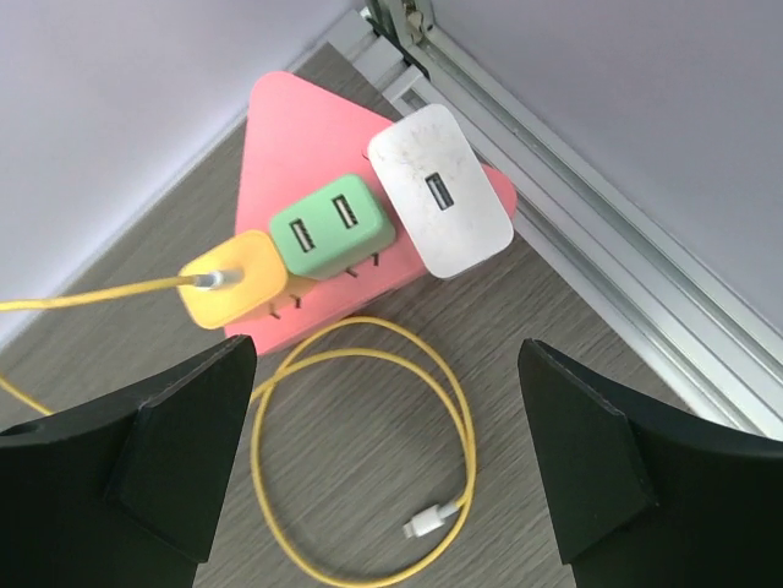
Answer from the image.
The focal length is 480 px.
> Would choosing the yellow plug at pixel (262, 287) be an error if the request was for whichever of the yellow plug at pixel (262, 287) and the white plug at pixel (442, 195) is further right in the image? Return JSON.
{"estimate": "yes"}
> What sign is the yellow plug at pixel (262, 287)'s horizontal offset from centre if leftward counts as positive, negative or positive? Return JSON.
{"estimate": "positive"}
